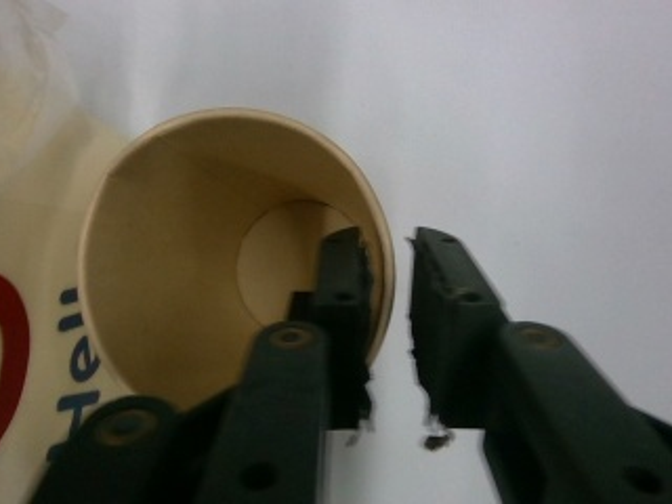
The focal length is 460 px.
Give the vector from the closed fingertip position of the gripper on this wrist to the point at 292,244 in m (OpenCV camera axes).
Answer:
(-0.028, -0.010, 0.065)

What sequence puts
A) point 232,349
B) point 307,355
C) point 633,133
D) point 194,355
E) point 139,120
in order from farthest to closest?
point 139,120 → point 633,133 → point 232,349 → point 194,355 → point 307,355

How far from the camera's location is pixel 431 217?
174 millimetres

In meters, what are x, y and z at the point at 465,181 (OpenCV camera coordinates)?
(0.049, -0.027, 0.173)

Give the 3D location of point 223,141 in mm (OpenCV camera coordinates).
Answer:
(-24, -24, 99)

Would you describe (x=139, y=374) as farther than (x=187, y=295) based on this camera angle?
No

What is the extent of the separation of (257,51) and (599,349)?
0.576 feet

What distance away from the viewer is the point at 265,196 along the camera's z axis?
165 mm

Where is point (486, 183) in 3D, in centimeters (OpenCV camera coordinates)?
(5.7, -2.6, 17.2)

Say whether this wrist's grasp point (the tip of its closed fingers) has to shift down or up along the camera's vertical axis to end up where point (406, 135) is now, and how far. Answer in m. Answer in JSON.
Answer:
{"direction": "up", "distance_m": 0.053}

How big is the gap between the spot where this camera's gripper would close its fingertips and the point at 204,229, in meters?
0.063

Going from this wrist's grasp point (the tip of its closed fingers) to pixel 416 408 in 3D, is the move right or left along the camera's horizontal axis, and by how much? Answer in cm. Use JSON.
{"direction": "right", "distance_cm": 1.9}

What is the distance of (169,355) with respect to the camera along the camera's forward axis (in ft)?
0.344

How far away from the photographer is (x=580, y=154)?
167 millimetres

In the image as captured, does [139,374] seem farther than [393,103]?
No

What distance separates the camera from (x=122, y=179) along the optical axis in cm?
9.5

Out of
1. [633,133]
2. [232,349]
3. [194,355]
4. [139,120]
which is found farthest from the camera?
[139,120]

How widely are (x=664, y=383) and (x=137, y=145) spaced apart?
18.6cm

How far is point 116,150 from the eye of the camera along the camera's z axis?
161 mm

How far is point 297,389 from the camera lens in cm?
6.1

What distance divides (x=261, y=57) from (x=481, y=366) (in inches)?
6.17

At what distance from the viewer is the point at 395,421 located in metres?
0.174

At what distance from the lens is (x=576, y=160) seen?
167 millimetres

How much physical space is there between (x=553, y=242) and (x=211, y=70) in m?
0.152

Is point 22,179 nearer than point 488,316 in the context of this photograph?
No

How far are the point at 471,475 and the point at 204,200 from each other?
5.45 inches

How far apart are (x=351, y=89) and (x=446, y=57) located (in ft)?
0.125
